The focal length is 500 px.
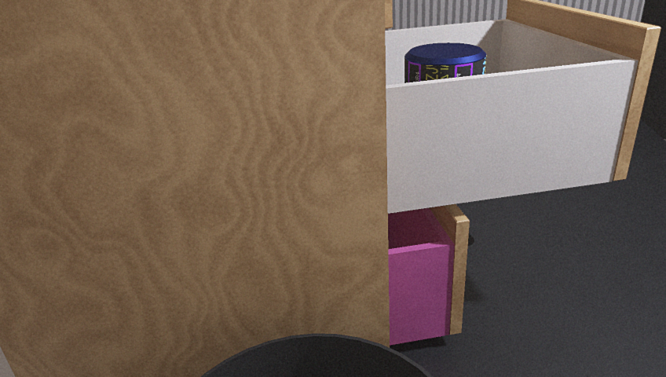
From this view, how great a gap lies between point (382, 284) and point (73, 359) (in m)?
0.263

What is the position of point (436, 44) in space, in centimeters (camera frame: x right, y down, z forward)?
(10.1, -14.0, 48.7)

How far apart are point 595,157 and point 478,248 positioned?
0.830ft

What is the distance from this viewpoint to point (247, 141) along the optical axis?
35.3 cm

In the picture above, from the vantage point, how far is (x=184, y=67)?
32.3 centimetres

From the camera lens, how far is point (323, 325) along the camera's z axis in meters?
0.440

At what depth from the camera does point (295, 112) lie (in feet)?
1.145

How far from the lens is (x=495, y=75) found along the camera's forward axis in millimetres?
390

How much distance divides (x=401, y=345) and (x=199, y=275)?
23.7 cm

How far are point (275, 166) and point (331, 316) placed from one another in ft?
0.501

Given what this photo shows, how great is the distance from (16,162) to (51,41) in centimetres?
8.7

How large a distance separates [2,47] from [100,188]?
0.104 m

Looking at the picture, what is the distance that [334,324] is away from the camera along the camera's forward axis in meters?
0.442

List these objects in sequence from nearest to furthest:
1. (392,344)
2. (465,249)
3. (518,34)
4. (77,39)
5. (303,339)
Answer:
(77,39)
(303,339)
(465,249)
(392,344)
(518,34)

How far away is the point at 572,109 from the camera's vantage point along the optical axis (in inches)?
16.29

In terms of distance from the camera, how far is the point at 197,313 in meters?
0.412

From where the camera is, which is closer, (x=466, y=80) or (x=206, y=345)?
(x=466, y=80)

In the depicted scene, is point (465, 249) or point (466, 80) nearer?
point (466, 80)

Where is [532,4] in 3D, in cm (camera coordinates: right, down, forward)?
(21.7, -20.0, 54.2)

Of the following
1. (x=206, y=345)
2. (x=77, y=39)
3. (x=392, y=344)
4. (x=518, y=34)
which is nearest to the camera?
(x=77, y=39)

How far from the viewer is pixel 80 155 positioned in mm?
337

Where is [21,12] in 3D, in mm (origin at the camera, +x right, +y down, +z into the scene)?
(-183, -103, 294)
